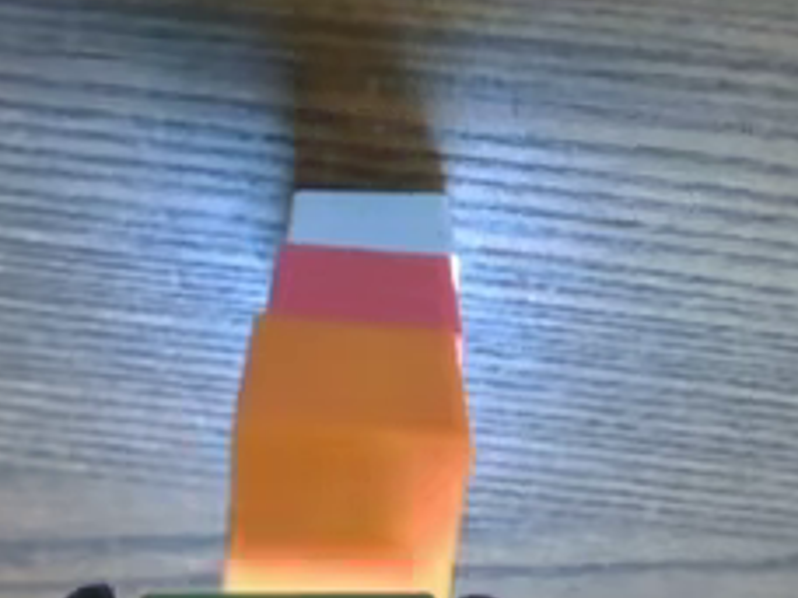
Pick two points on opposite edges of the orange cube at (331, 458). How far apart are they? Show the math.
Actual size: about 2.5 cm
Opposite edges: (235, 451), (466, 469)
Size in the image = sqrt((466 - 235)^2 + (469 - 451)^2) = 232 px
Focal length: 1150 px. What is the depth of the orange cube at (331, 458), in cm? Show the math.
Depth = focal length * actual size / size in the image = 1150 * 2.5 / 232 = 12.4 cm
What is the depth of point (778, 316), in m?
0.197
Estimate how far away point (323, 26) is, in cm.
18.0
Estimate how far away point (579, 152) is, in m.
0.187
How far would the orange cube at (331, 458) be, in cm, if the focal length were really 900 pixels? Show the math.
Depth = focal length * actual size / size in the image = 900 * 2.5 / 232 = 9.7 cm
